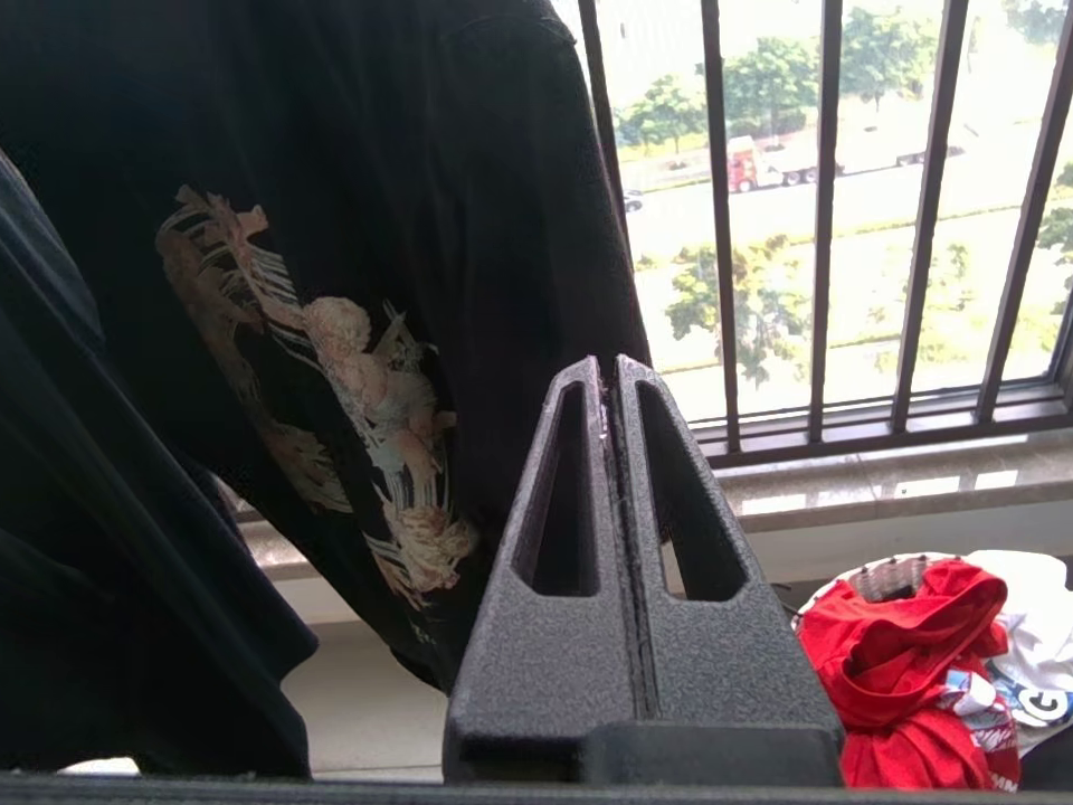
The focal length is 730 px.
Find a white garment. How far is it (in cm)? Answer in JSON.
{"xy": [1048, 680], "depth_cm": 81.3}
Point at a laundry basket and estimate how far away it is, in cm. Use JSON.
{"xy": [884, 577], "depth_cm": 96.3}
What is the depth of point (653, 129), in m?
0.867
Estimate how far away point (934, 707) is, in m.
0.781
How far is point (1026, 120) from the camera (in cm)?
84.9
